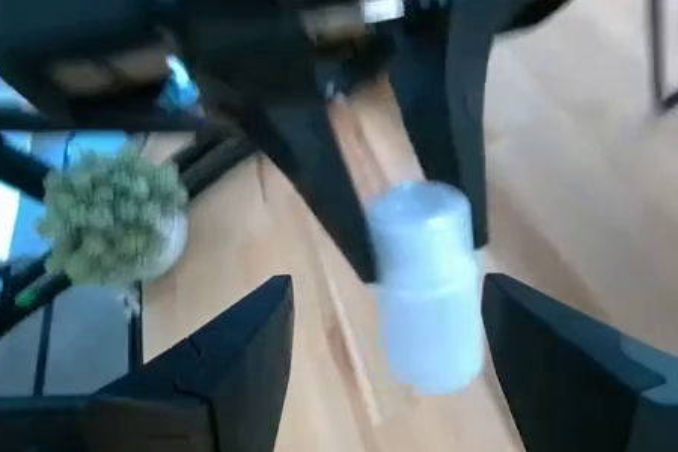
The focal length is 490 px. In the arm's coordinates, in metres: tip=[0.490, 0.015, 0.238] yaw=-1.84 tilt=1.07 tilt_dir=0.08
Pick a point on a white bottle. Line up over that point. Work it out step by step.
White bottle: at (439, 240)
Going straight down, the gripper lands at: (473, 353)
Offset right in the picture ≈ 0.005 m (as if seen from straight overhead; perspective puts the point's pixel left of the landing spot)
Offset up in the picture ≈ 0.020 m
Picture right, in the arm's axes = (cos(yaw), sin(yaw)) = (cos(-1.84), sin(-1.84)) = (-0.266, -0.964)
Picture up, in the arm's axes = (-sin(yaw), cos(yaw)) = (0.964, -0.266)
Move = offset right · picture right + offset up · picture up = 0.005 · (-0.266, -0.964) + 0.020 · (0.964, -0.266) = (0.018, -0.010) m
Target = tip + move = (0.490, 0.015) + (0.018, -0.010) = (0.508, 0.005) m
Distance to move = √(0.018² + (-0.010)²) = 0.021 m
Lined up already (within 0.02 m)? 0.021 ≥ 0.02, so no
